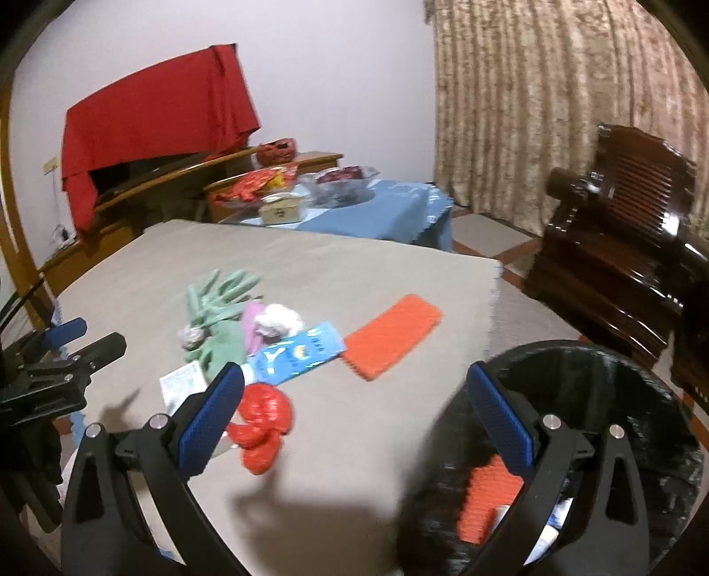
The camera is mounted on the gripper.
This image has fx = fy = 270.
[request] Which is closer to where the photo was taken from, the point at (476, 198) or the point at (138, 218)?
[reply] I'd say the point at (138, 218).
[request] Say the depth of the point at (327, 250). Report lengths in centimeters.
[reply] 55.0 centimetres.
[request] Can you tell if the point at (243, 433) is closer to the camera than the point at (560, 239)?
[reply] yep
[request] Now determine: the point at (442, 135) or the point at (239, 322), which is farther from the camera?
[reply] It would be the point at (442, 135).
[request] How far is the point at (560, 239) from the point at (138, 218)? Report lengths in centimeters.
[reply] Looks like 217.8 centimetres.
